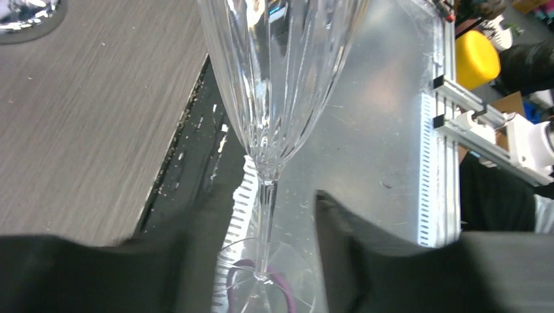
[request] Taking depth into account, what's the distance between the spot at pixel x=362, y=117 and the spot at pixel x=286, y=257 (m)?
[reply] 0.307 meters
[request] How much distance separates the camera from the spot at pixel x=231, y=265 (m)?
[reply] 0.374 meters
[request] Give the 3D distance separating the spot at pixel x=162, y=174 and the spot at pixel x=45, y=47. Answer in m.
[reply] 0.211 meters
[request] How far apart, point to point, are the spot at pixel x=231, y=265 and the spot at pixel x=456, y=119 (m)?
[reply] 0.633 meters
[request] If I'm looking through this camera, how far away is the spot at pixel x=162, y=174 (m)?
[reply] 0.367 meters
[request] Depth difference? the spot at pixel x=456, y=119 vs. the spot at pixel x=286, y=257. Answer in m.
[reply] 0.276 meters
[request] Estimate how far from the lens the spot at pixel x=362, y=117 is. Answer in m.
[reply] 0.552 meters
